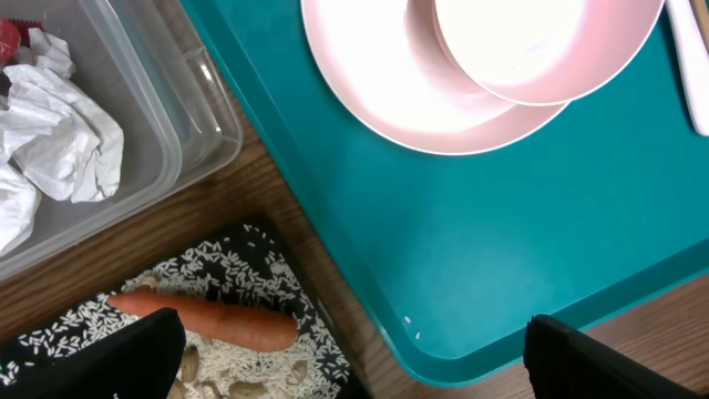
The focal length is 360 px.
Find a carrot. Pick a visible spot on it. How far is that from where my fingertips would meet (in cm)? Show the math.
Where the fingertips would meet: at (352, 327), depth ≈ 9.5 cm
Carrot: at (259, 330), depth ≈ 24.5 cm
Ahead = object depth − fingertip depth = 24.5 − 9.5 = 15.0 cm
Right of the fingertips ≈ -6.5 cm
Down from the fingertips ≈ 5.5 cm
Distance = √(ahead² + right² + down²) = √(15.0² + (-6.5)² + 5.5²) = 17.2 cm
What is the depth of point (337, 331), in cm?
28.1
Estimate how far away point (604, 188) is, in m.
0.256
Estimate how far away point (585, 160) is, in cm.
25.1
